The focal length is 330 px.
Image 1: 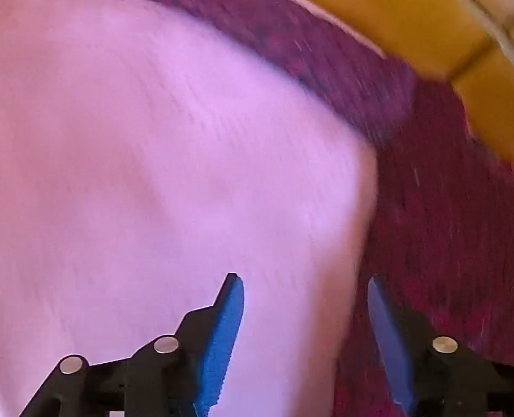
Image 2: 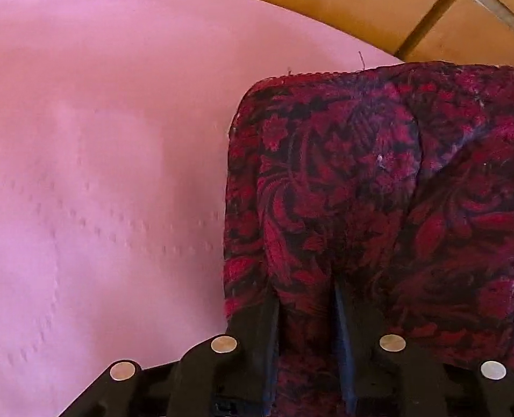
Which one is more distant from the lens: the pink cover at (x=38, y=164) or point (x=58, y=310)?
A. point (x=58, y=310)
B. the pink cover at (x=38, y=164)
B. the pink cover at (x=38, y=164)
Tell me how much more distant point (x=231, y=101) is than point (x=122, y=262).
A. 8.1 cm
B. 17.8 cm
A. 8.1 cm
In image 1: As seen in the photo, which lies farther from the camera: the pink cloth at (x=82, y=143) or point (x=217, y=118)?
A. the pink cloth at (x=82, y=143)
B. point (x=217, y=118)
B. point (x=217, y=118)
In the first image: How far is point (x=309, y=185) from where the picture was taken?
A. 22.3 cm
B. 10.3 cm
A. 22.3 cm
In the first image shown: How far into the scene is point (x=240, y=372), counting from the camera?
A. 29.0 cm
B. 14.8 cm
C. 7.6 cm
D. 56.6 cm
B. 14.8 cm
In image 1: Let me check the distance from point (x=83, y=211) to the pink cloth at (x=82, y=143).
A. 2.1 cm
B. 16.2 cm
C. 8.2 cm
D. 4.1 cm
D. 4.1 cm
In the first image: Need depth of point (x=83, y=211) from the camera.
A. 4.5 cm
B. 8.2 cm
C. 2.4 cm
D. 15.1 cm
D. 15.1 cm
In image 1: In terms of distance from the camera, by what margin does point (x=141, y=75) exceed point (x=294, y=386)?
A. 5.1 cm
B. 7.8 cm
A. 5.1 cm
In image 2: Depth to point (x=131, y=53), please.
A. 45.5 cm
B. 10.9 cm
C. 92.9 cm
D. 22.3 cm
D. 22.3 cm
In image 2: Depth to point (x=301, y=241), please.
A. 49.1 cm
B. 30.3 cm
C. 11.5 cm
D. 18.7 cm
C. 11.5 cm
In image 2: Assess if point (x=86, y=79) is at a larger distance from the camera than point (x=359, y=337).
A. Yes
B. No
A. Yes
